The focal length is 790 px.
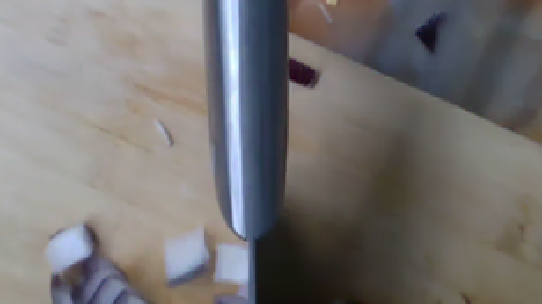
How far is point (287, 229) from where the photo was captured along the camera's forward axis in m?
0.276

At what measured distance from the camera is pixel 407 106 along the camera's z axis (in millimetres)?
275

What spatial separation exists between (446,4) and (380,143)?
0.059 metres

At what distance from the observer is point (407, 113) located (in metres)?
0.275

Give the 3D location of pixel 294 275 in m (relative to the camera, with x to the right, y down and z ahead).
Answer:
(0.008, 0.043, 0.276)

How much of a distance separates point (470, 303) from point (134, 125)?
0.431 ft

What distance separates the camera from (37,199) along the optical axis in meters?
0.275

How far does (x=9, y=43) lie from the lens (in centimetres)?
27.4

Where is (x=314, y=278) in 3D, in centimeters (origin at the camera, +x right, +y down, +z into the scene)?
(1.5, 4.4, 27.6)

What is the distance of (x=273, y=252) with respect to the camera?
0.907 ft

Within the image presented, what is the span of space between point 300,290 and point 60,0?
130mm

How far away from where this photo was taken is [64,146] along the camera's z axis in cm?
27.5

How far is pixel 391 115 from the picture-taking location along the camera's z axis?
0.275 m

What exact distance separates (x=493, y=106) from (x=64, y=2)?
0.158 meters

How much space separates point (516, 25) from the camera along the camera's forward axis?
0.290 metres

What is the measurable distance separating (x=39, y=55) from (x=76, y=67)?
0.013m

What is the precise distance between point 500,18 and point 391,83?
0.051m

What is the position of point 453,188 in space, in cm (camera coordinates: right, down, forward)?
(6.3, 1.3, 27.5)
